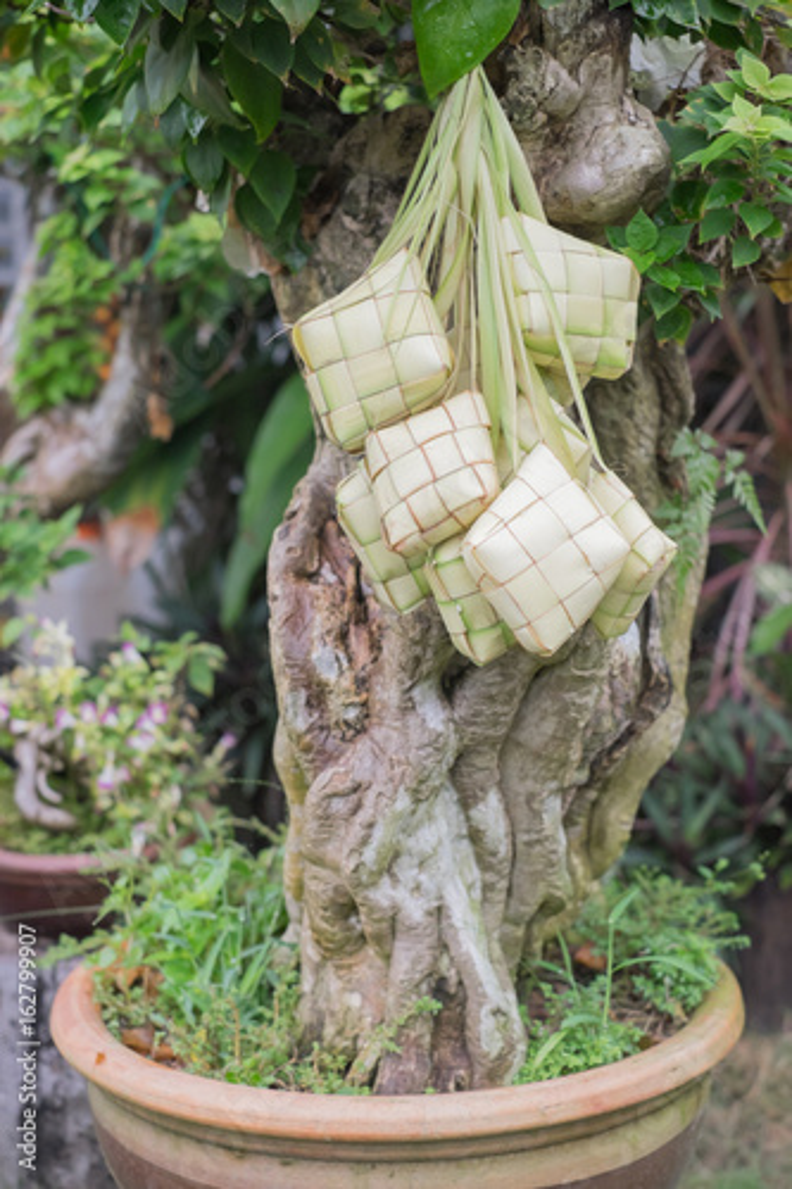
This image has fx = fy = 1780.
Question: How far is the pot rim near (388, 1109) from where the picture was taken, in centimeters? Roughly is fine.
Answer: 107 cm

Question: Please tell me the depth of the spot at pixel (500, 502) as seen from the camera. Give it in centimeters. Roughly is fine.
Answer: 96 cm

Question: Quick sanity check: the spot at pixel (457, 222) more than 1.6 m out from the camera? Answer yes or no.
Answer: no

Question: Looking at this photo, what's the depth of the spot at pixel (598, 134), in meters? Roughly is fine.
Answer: 1.08 m

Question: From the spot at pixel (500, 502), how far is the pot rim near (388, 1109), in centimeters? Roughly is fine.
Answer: 38 cm

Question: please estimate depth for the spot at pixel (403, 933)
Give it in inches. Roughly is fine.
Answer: 46 in

